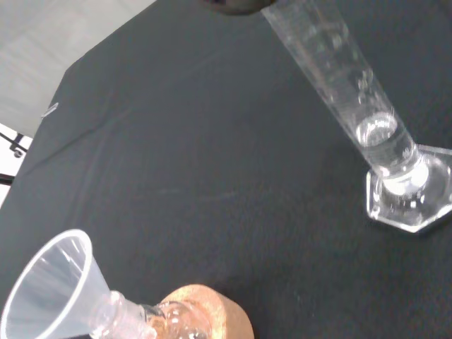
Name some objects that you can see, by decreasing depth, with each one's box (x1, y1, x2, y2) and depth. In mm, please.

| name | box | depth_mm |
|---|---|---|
| clear glass flask | [262, 0, 452, 232] | 246 |
| clear glass flask | [0, 230, 211, 339] | 232 |
| clear plastic funnel | [0, 230, 114, 339] | 232 |
| clear graduated cylinder | [263, 0, 420, 178] | 179 |

